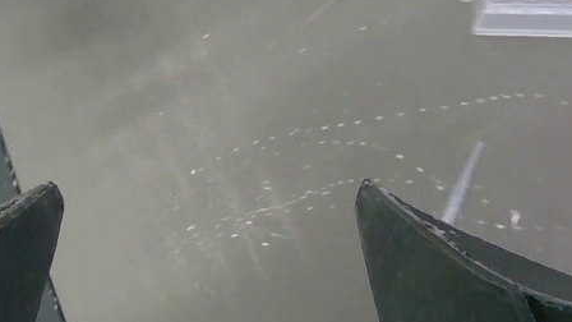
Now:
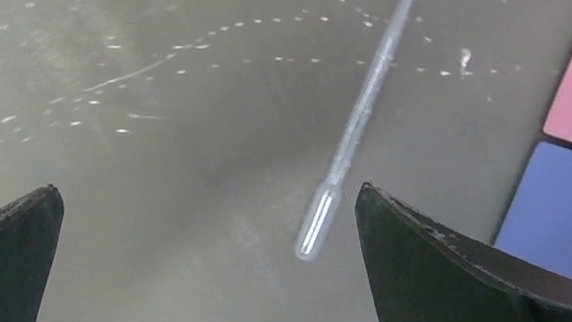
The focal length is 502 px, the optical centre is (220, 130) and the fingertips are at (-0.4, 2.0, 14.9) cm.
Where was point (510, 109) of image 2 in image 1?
[557, 257]
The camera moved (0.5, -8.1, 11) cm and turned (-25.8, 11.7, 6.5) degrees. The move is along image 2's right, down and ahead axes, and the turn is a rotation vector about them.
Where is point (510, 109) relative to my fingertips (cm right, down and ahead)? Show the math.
Match in image 1: (557, 257)
Lens distortion: small
Without the rotation = (557, 257) rotated by (25.8, -11.7, -6.5) degrees = (424, -5)
Parallax in y = -5 - 109 = -114 px
Pixels from centre = -5 - 130 = -135 px
Depth = (focal length * move down - pixels from centre * move ahead) / parallax = (502 * (-8.1) - (-135) * 11) / (-114) = (-4066.2 - (-1485)) / (-114) = -2581.2 / (-114) = 22.6 cm
Right of the camera = (x - centre x) * depth / focal length = (510 - 220) * 22.6 / 502 = 13.1 cm
Down from the camera = (y - centre y) * depth / focal length = (109 - 130) * 22.6 / 502 = -0.9 cm
Offset = (right, down, depth) - fingertips = (13.1, -0.9, 22.6) - (-0.4, 2.0, 14.9) = (13.5, -2.9, 7.7) cm
Between the fingers? no
